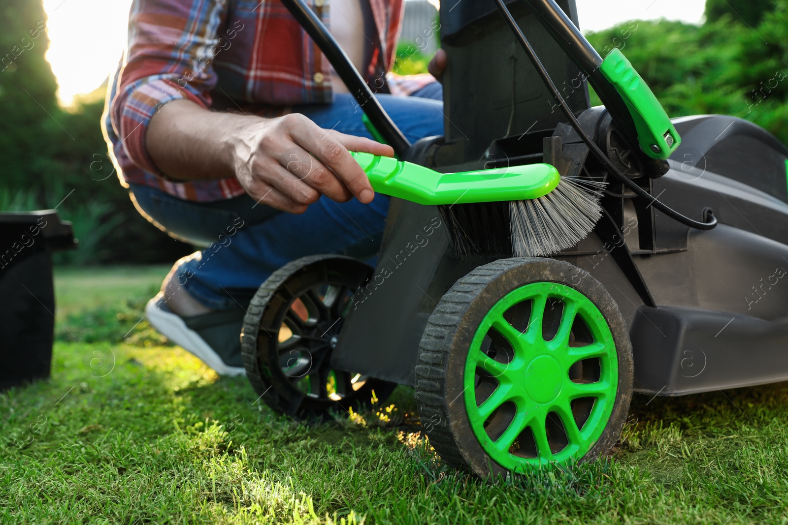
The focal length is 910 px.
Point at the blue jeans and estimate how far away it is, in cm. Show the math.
Position in the image: (278, 231)
Opposite edges: (178, 273), (443, 117)
Apparent size = √((443 − 178)² + (273 − 117)²) = 308 px
Physical size ≈ 42.2 cm
Distance from the camera = focal length × physical size ÷ apparent size = 910 × 42.2 ÷ 308 = 124.7 cm
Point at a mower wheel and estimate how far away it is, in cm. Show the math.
Position in the image: (524, 369)
Opposite edges: (441, 456), (603, 287)
Apparent size = √((603 − 441)² + (456 − 287)²) = 234 px
Physical size ≈ 18.5 cm
Distance from the camera = focal length × physical size ÷ apparent size = 910 × 18.5 ÷ 234 = 71.9 cm
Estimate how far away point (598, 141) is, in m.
0.792
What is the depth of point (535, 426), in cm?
71.9
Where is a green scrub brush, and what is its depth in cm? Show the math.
Position in the image: (495, 204)
Opposite edges: (353, 157), (597, 220)
Apparent size = √((597 − 353)² + (220 − 157)²) = 252 px
Physical size ≈ 21.0 cm
Distance from the camera = focal length × physical size ÷ apparent size = 910 × 21.0 ÷ 252 = 75.8 cm
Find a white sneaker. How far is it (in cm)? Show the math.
Position in the image: (203, 334)
Opposite edges: (145, 306), (240, 354)
Apparent size = √((240 − 145)² + (354 − 306)²) = 106 px
Physical size ≈ 14.5 cm
Distance from the camera = focal length × physical size ÷ apparent size = 910 × 14.5 ÷ 106 = 124.5 cm
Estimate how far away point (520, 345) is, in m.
0.714
